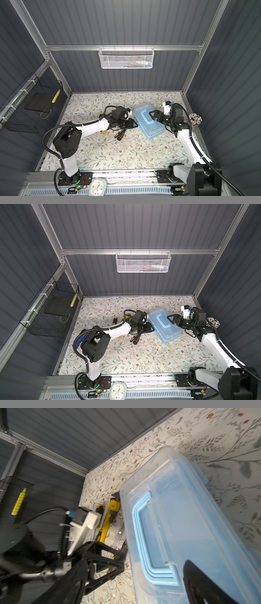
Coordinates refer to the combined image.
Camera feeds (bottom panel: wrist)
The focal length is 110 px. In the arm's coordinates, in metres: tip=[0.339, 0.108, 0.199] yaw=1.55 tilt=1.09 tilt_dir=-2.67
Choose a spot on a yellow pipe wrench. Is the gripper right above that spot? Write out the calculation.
Yellow pipe wrench: pixel (110, 516)
Spot straight below the gripper: (196, 560)
Gap right in the image ≈ -0.289 m
Gap up in the image ≈ 0.149 m
Image right, in the arm's axes = (cos(yaw), sin(yaw)) = (cos(1.55), sin(1.55)) = (0.021, 1.000)
Image up, in the arm's axes = (-sin(yaw), cos(yaw)) = (-1.000, 0.021)
Move = gap right * image right + gap up * image up = -0.289 * (0.021, 1.000) + 0.149 * (-1.000, 0.021) = (-0.155, -0.286) m
Goal = tip + move = (0.339, 0.108) + (-0.155, -0.286) = (0.184, -0.178) m
Distance to move = sqrt((-0.155)^2 + (-0.286)^2) = 0.325 m
Lined up (within 0.02 m)? 0.325 >= 0.02, so no
